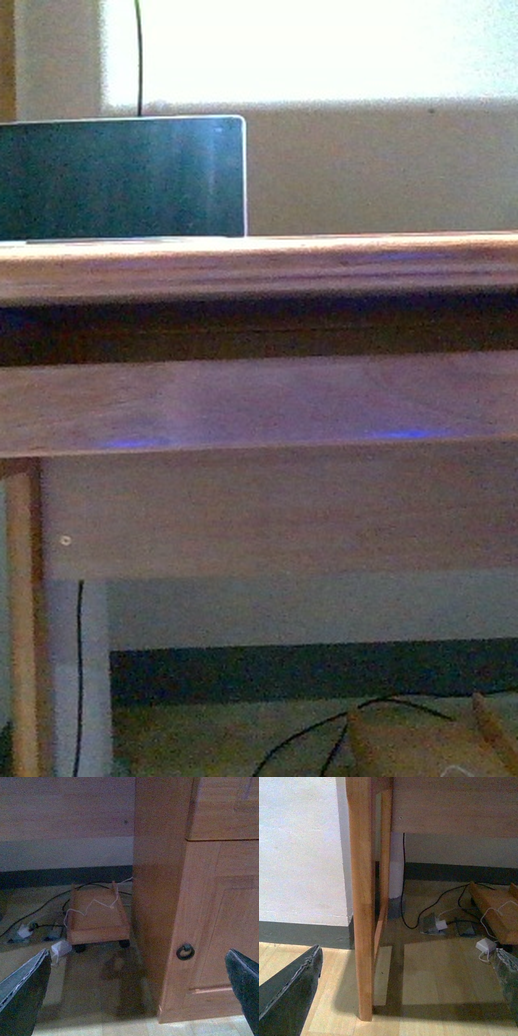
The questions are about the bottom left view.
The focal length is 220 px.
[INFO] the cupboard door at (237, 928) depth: 44 cm
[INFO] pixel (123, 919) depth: 98 cm
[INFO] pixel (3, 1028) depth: 6 cm
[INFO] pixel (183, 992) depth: 53 cm
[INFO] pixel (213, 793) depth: 31 cm
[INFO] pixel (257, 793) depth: 32 cm
